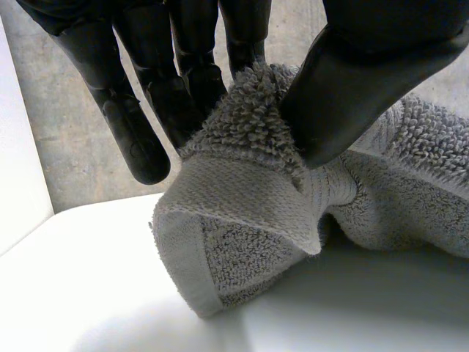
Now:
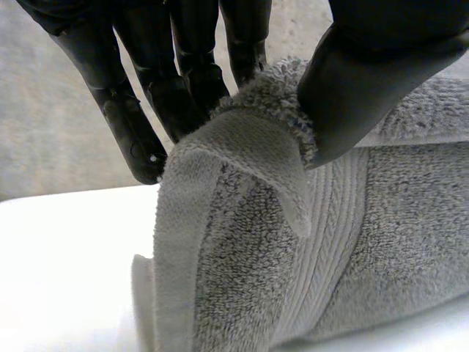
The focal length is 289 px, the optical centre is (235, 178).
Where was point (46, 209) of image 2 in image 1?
[107, 215]
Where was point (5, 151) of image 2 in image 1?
[66, 158]
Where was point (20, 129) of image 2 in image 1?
[78, 133]
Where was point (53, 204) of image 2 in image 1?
[114, 210]
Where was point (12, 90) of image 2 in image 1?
[69, 93]
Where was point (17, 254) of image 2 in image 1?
[76, 266]
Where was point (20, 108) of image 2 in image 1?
[77, 112]
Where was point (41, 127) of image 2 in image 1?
[98, 130]
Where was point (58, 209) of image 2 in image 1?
[119, 215]
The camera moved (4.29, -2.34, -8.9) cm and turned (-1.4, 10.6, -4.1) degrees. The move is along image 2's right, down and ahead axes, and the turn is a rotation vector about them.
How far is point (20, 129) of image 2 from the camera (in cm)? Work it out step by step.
Same point in image 1: (78, 133)
Lens distortion: small
Without the rotation = (78, 133) rotated by (1.4, -10.6, 4.1) degrees = (4, 105)
Parallax in y = 105 − 129 = -24 px
Pixels from centre = 105 − 178 = -73 px
Depth = (focal length × move down − pixels from centre × move ahead) / parallax = (289 × (-2.34) − (-73) × (-8.9)) / (-24) = (-676.26 − 649.7) / (-24) = -1325.96 / (-24) = 55.2 cm
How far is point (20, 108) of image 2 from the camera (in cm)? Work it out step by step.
Same point in image 1: (77, 112)
Lens distortion: small
Without the rotation = (77, 112) rotated by (1.4, -10.6, 4.1) degrees = (4, 80)
Parallax in y = 80 − 108 = -28 px
Pixels from centre = 80 − 178 = -98 px
Depth = (focal length × move down − pixels from centre × move ahead) / parallax = (289 × (-2.34) − (-98) × (-8.9)) / (-28) = (-676.26 − 872.2) / (-28) = -1548.46 / (-28) = 55.3 cm
